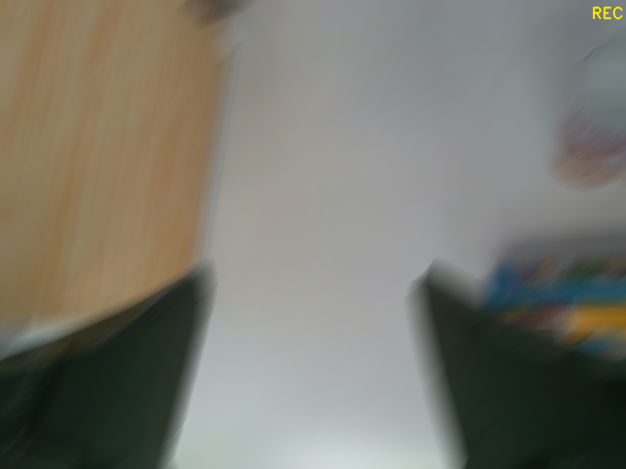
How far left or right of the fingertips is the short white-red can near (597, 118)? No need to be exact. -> right: 0.18 m
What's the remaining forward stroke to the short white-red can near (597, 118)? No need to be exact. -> 0.12 m
